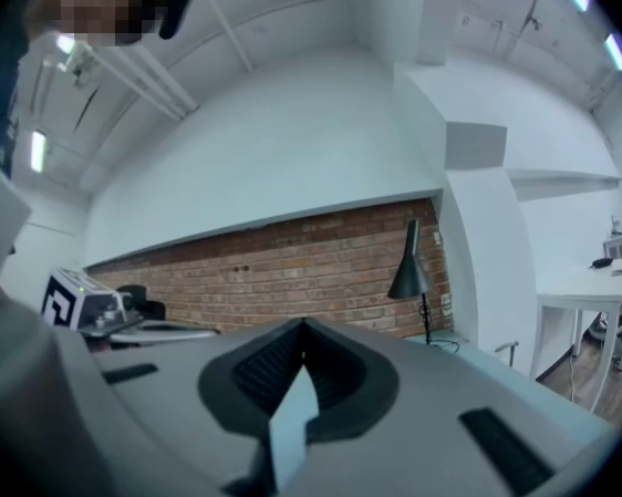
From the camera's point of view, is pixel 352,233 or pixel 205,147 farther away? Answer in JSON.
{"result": "pixel 205,147"}
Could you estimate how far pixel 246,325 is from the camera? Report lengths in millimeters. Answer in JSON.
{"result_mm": 853}
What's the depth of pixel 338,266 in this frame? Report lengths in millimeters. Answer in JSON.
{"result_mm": 798}
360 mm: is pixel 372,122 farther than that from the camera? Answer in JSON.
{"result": true}
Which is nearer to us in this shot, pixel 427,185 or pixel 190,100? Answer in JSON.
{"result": "pixel 427,185"}
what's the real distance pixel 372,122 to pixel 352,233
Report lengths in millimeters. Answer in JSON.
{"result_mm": 608}
